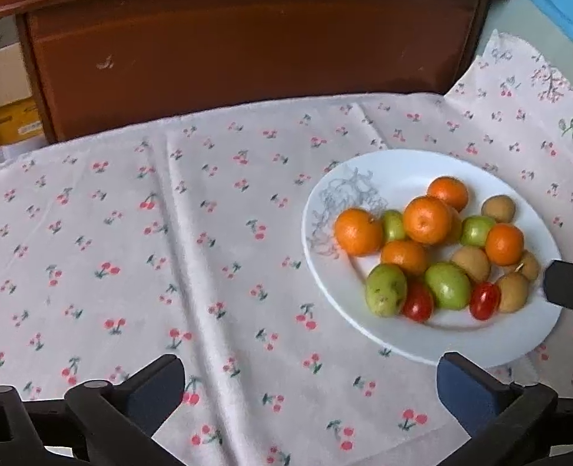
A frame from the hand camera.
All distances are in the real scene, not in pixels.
Can you measure the spot at pixel (559, 35) to the spot at pixel (143, 103)? Answer: 40 centimetres
The spot at pixel (22, 447) is it farther from camera than the spot at pixel (532, 316)? Answer: no
i need the depth for the spot at pixel (559, 35) Answer: 33 centimetres
Determine the distance from the spot at pixel (532, 316) to the spot at pixel (22, 447). Answer: 30 centimetres
How far does the camera sit from the spot at pixel (2, 362)? Answer: 24 centimetres
what is distance of the spot at pixel (210, 291) to the camera Answer: 29 centimetres
Is the spot at pixel (0, 244) or is the spot at pixel (143, 103) the farther one from the camera? Answer: the spot at pixel (143, 103)
Estimate how far the spot at pixel (0, 244) lies from the spot at pixel (210, 291) in the physical scene. Answer: 18 centimetres
